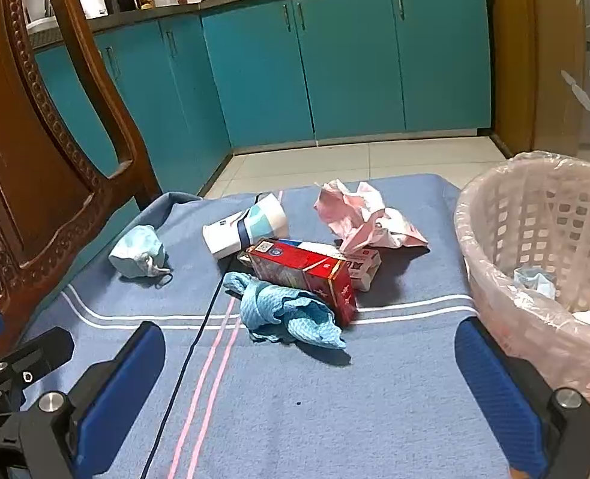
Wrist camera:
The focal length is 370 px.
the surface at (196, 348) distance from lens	1 ft
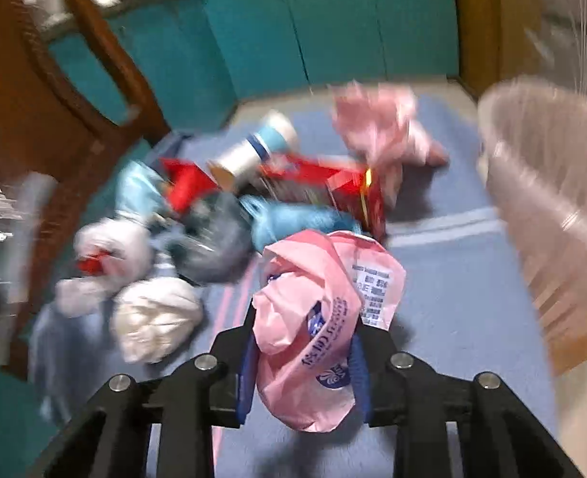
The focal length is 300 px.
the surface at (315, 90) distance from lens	5 ft
